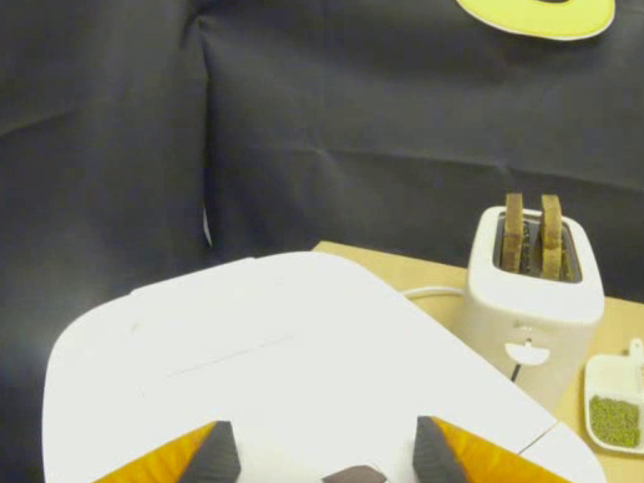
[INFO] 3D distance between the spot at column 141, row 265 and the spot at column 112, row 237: 11.7 cm.
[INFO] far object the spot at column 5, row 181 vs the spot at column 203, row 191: The spot at column 203, row 191.
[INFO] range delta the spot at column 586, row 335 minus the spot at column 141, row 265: -56.4 cm.
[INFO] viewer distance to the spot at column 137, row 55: 70.3 cm.
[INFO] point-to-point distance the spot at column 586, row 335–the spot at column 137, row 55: 93.9 cm.
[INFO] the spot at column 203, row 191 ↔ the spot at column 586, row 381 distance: 94.8 cm.
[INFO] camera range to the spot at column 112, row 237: 78.1 cm.
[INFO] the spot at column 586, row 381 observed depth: 39.0 cm.
